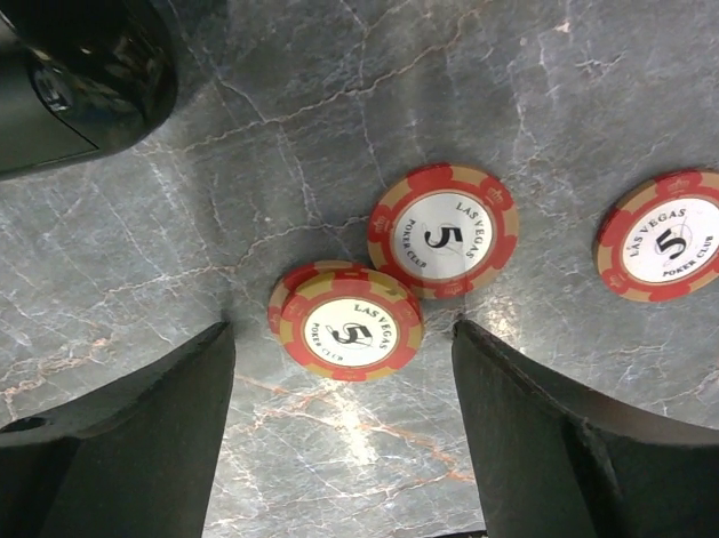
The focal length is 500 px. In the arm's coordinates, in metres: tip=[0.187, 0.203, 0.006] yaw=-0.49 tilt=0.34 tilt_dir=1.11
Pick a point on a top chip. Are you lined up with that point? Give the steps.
Top chip: at (442, 229)
Spot straight below the gripper: (343, 331)
Offset right in the image ≈ 0.027 m
Offset up in the image ≈ 0.035 m
Image right, in the arm's axes = (cos(yaw), sin(yaw)) = (cos(-0.49), sin(-0.49)) = (0.882, -0.471)
Image up, in the arm's axes = (-sin(yaw), cos(yaw)) = (0.471, 0.882)
Move = offset right × image right + offset up × image up = 0.027 × (0.882, -0.471) + 0.035 × (0.471, 0.882) = (0.040, 0.018) m
New position = tip + move = (0.187, 0.203) + (0.040, 0.018) = (0.227, 0.221) m
Length of the move = √(0.040² + 0.018²) = 0.044 m
Lined up (within 0.02 m)? 0.044 ≥ 0.02, so no
